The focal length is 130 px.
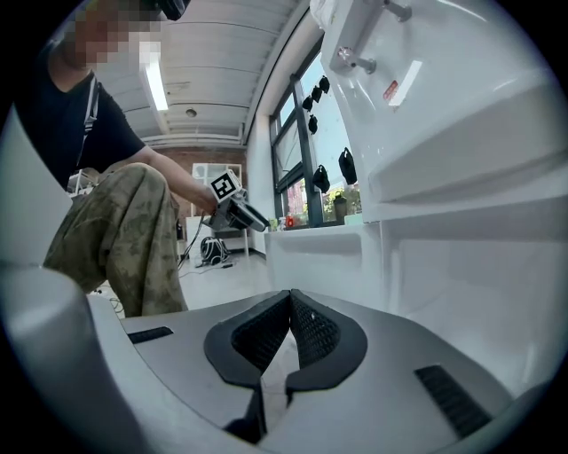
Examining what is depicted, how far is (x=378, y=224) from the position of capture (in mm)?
169

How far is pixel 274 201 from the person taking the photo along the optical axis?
2.137 metres

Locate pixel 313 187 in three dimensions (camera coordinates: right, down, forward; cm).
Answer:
(22.3, -37.9, 125.3)

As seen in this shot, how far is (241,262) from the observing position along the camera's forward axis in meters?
1.859

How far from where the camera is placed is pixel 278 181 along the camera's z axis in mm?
2085

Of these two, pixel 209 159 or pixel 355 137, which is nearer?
pixel 355 137

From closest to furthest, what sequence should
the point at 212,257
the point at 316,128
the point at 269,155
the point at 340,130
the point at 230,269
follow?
the point at 340,130
the point at 316,128
the point at 230,269
the point at 212,257
the point at 269,155

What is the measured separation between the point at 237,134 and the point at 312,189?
2.780 meters

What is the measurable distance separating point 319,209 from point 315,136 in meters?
0.752

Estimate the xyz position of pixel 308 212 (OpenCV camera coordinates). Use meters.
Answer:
(0.173, -0.140, 1.286)

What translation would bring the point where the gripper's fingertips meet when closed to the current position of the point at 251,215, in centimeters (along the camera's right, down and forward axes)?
(-9.6, -8.2, 24.1)

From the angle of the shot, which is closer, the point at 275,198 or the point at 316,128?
the point at 316,128

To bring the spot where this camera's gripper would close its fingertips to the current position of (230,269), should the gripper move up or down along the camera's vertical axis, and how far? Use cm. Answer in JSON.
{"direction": "down", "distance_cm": 47.9}

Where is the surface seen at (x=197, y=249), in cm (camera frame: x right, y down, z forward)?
(-147.3, 36.1, 186.6)

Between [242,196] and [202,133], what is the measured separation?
11.706 ft

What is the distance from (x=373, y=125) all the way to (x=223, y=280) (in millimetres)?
1441

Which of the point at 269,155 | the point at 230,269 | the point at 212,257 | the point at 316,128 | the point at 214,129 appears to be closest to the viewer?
the point at 316,128

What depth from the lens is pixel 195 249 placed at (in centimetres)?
185.9

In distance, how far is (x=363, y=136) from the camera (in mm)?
175

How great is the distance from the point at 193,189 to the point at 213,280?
1.187 m

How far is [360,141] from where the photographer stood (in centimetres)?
18.0

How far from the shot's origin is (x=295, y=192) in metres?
1.693

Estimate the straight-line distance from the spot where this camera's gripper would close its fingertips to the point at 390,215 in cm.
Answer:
14.6

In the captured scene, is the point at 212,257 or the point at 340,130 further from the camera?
the point at 212,257

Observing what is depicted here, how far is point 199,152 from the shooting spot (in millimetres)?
2580

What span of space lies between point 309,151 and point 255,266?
1.469m

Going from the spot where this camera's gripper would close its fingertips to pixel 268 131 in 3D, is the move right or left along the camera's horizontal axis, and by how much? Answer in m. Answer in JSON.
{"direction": "left", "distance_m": 0.394}
